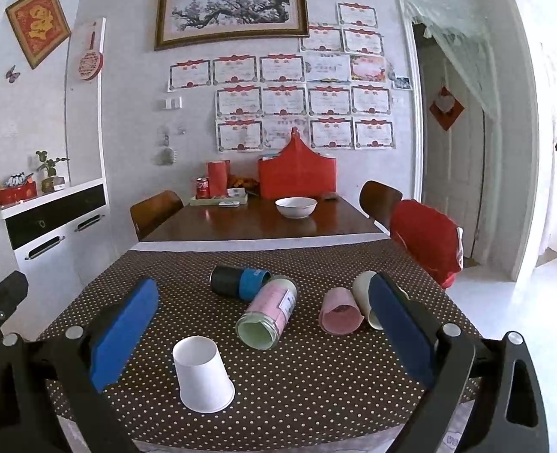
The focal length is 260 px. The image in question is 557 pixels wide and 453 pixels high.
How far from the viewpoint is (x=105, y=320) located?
7.4 cm

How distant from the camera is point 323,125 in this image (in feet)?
4.88

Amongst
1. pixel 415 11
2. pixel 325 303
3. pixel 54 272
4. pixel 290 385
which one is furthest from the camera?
pixel 415 11

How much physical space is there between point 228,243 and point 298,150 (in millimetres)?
732

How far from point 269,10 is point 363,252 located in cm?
150.7

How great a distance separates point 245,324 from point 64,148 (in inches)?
76.56

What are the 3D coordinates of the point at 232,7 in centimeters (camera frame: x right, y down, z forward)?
(-26.6, -135.5, 120.7)

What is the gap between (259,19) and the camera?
4.088 ft

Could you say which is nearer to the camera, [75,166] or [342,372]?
[342,372]

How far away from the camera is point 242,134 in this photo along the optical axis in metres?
1.49

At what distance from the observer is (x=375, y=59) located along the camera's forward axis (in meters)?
1.35

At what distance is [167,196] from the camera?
1.29m

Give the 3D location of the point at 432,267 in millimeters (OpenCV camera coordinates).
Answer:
(461, 132, 693)

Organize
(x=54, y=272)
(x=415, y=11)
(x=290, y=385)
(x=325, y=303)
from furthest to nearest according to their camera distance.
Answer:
(x=415, y=11) → (x=54, y=272) → (x=325, y=303) → (x=290, y=385)

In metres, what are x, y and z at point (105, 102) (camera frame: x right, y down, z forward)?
(-1.176, -0.822, 1.369)

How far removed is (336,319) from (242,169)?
4.208 ft

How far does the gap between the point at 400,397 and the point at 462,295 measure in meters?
1.89

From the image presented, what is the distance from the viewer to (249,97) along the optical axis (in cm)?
142.3

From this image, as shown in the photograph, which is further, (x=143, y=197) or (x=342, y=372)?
(x=143, y=197)

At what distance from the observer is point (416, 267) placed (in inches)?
23.62

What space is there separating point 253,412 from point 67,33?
2.38 meters

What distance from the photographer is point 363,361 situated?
34.8cm

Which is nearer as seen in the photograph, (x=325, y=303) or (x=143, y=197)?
(x=325, y=303)
